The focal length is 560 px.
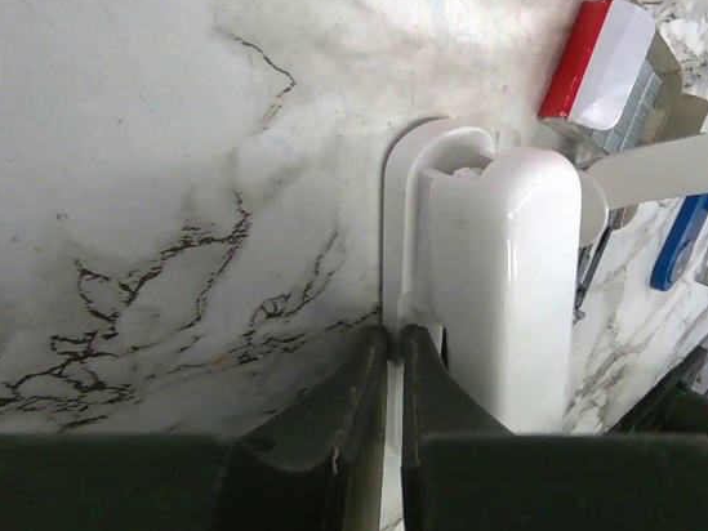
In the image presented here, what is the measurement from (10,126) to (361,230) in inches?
2.80

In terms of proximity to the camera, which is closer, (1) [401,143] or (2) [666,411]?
(1) [401,143]

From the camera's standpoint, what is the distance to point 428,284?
0.433 ft

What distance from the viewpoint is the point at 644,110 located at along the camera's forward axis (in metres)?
0.20

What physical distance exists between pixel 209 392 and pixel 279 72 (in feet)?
0.22

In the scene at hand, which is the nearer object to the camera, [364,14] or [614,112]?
[364,14]

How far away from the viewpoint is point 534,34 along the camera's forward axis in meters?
0.14

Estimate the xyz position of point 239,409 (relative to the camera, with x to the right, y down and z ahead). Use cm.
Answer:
(-2.5, 3.2, 12.9)

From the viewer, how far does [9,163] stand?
8.1 centimetres

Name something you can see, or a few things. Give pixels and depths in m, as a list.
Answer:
- stapler (504, 273): 0.107 m
- open red-and-white box (596, 59): 0.144 m

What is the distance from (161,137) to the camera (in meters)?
0.09

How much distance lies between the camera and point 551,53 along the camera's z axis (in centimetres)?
15.3

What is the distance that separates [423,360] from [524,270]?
2.7 cm

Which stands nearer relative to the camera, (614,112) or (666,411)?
(614,112)

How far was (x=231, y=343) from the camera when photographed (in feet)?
0.39

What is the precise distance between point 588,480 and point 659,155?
0.14 m

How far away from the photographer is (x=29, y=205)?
0.08 meters

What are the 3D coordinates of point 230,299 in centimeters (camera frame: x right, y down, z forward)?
(-2.4, 0.7, 11.5)
